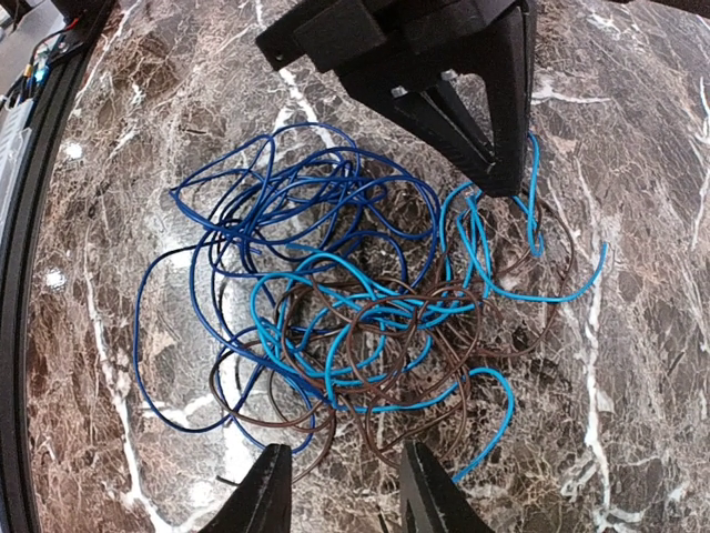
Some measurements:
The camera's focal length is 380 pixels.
**Which one is less deep in the scene, the spot at pixel (519, 510) or the spot at pixel (353, 158)?**
spot at pixel (519, 510)

**how far apart the spot at pixel (259, 18) and the spot at pixel (584, 241)
Report lengths in centimetres. Roughly is fine. Leave out the unit.**
28

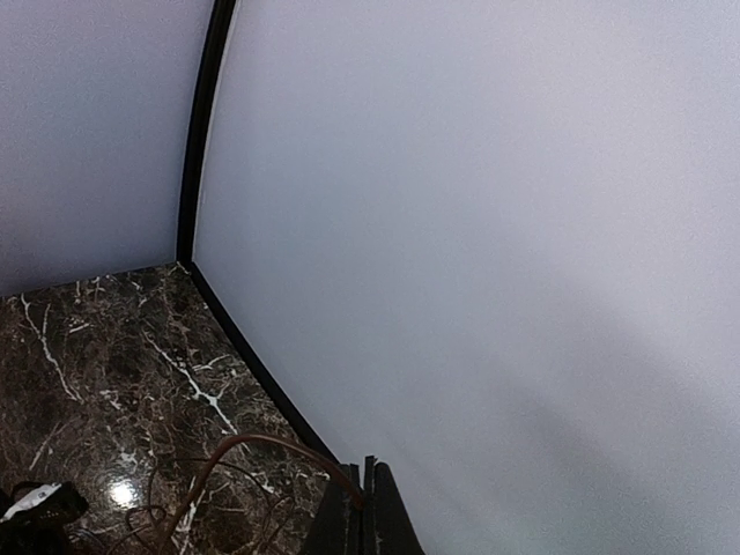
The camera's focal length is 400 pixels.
**Which one is less deep in the scene, the spot at pixel (264, 162) or the spot at pixel (139, 178)?**
spot at pixel (264, 162)

**how far apart the spot at pixel (479, 453) and the spot at pixel (135, 111)
Report lengths in centimetres. Roughly is fine. Leave out the unit.**
74

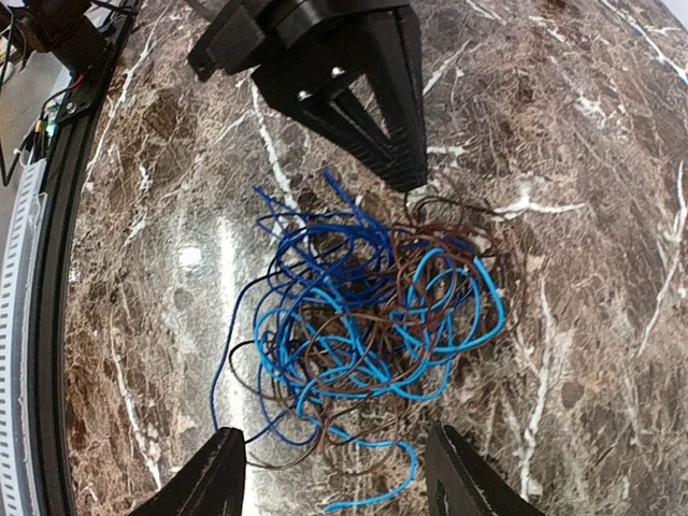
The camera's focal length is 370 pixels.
**Which one is less deep in the scene, the spot at pixel (366, 66) or the spot at pixel (133, 440)?**
spot at pixel (366, 66)

**how far apart the spot at pixel (575, 291) and the spot at pixel (467, 462)
Report lengths in centimetres. Roughly is fine. Leave out the unit.**
17

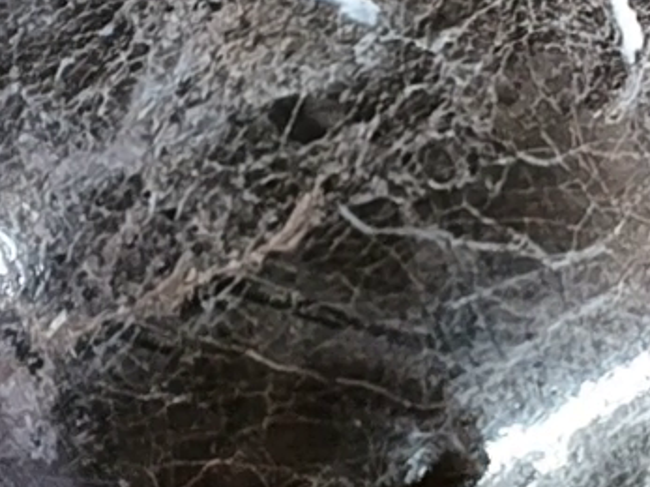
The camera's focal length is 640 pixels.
**how far apart the spot at pixel (501, 177) and the spot at pixel (148, 386)
Report lengths in centimetres. Roughly is fine. Leave out the unit.**
7

